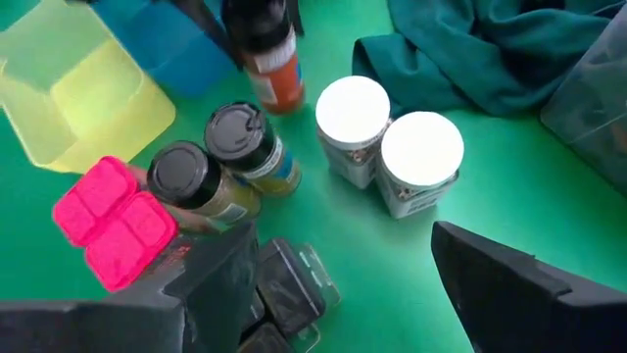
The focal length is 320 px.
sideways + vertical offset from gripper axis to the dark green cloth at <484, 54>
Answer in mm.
right by 131 millimeters, up by 60 millimeters

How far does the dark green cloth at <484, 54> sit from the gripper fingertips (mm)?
238 millimeters

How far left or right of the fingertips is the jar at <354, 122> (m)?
right by 0.013 meters

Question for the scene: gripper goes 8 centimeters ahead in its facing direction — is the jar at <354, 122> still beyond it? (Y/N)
Y

